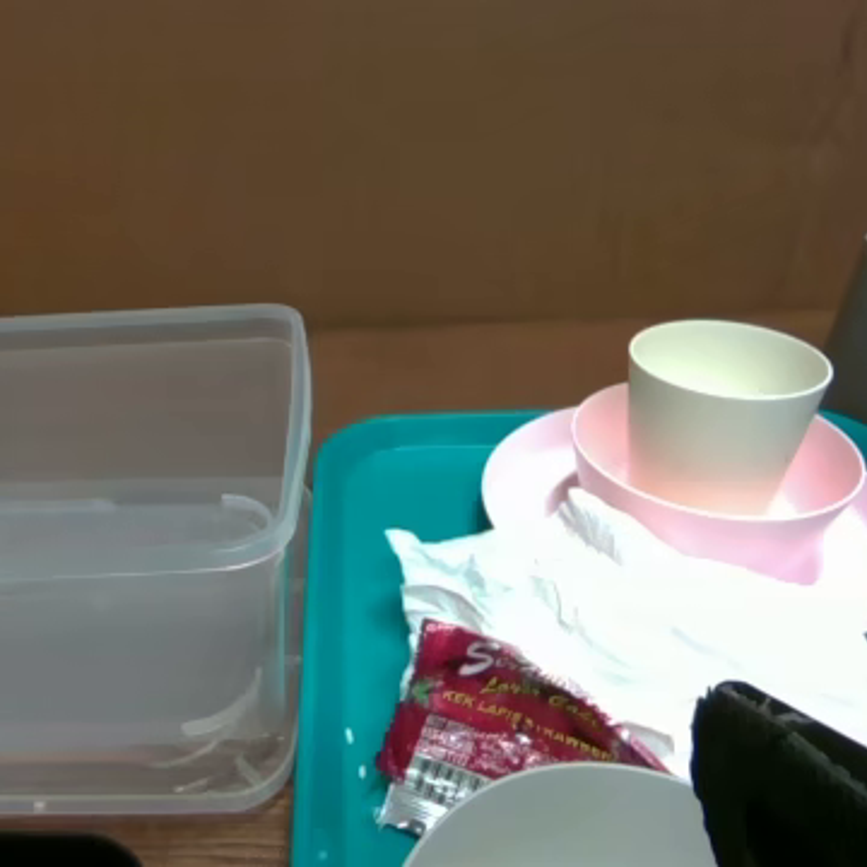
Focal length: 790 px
Question: Move the end effector until it points at the red packet near x=492, y=721 — how far in each direction, sideways and vertical? Reply in plain English.
Answer: Move the gripper 2.1 inches to the right and 4.7 inches down.

Question: Would you say the pink plate near x=865, y=569 is less than 20 inches from the gripper's fingertips? Write 1 for yes and 0 for no.
Answer: 1

Question: Is the bowl near x=769, y=540 positioned less than 6 inches from the arm's fingertips? Write 1 for yes and 0 for no.
Answer: 0

Question: How far forward along the approach axis does the red packet near x=492, y=721 sit relative to the gripper's fingertips? Reply in plain English.
Answer: Around 4.5 inches to go.

